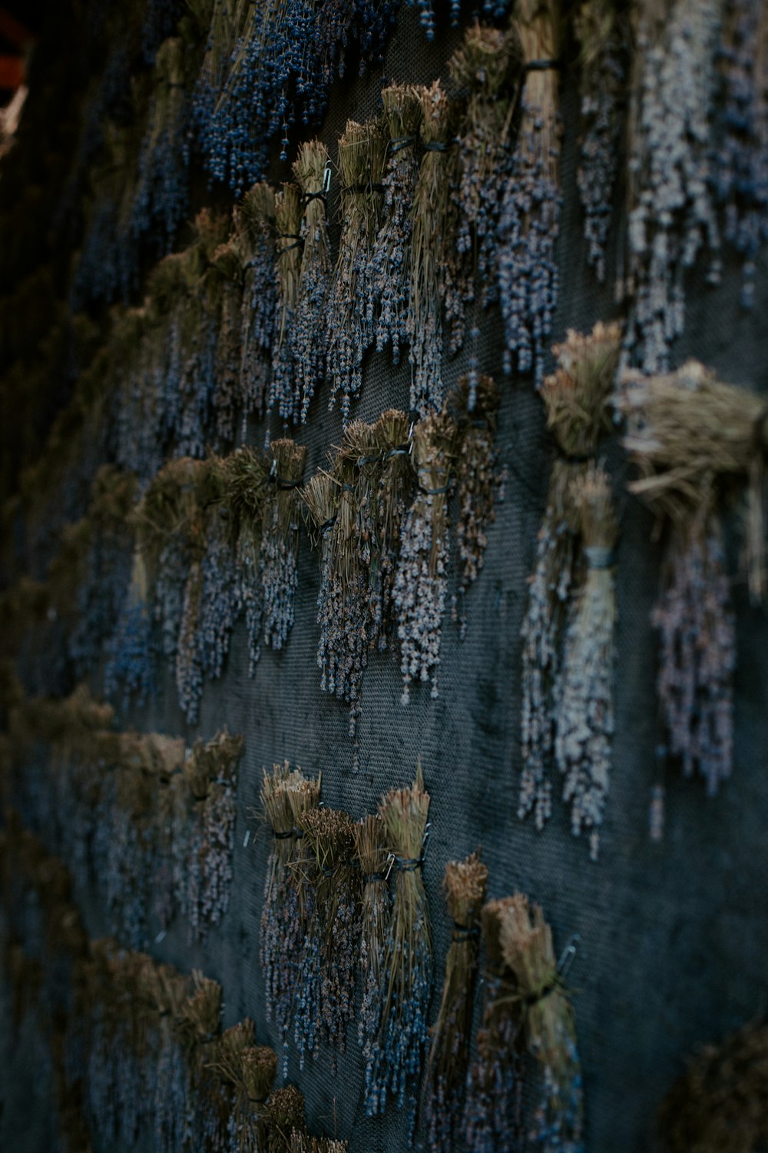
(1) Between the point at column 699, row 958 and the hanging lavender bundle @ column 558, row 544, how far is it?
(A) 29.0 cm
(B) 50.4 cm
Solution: (A)
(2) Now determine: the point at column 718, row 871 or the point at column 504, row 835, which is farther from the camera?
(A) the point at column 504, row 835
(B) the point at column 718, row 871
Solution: (A)
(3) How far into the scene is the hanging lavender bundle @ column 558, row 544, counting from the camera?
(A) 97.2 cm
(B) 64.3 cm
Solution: (A)
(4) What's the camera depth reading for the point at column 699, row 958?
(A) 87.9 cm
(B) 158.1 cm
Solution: (A)
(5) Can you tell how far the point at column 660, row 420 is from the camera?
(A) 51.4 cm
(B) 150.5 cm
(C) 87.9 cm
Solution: (C)
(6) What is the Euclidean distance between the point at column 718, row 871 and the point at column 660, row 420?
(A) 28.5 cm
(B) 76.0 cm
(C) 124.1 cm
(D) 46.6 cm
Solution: (A)
